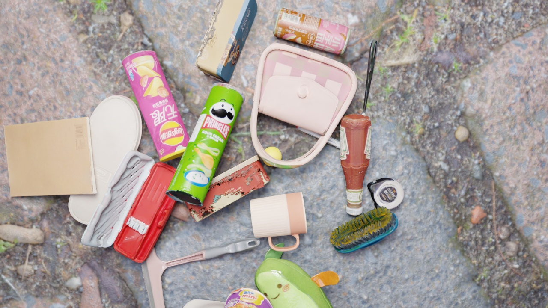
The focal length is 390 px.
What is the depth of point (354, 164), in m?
0.764
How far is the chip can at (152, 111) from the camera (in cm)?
77.7
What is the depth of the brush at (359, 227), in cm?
80.8
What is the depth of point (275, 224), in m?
0.757
